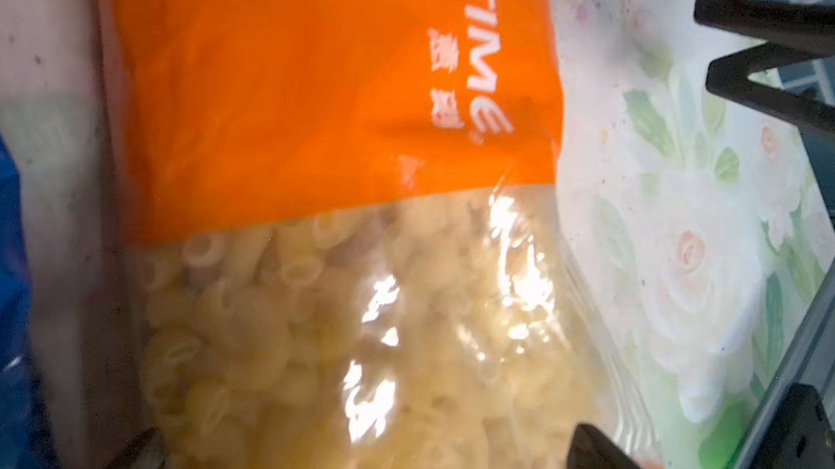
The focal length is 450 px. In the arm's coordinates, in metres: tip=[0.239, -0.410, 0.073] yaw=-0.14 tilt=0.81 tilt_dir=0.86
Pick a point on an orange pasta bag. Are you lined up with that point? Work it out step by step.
Orange pasta bag: pixel (375, 373)
Spot straight below the gripper: (347, 438)
Gap right in the image ≈ 0.007 m
Gap up in the image ≈ 0.012 m
Image right, in the arm's axes = (cos(yaw), sin(yaw)) = (cos(-0.14), sin(-0.14)) = (0.990, -0.140)
Image up, in the arm's axes = (-sin(yaw), cos(yaw)) = (0.140, 0.990)
Move = gap right * image right + gap up * image up = 0.007 * (0.990, -0.140) + 0.012 * (0.140, 0.990) = (0.009, 0.011) m
Target = tip + move = (0.239, -0.410) + (0.009, 0.011) = (0.248, -0.399) m
Length of the move = sqrt(0.009^2 + 0.011^2) = 0.014 m
Lined up (within 0.02 m)? 0.014 < 0.02, so yes
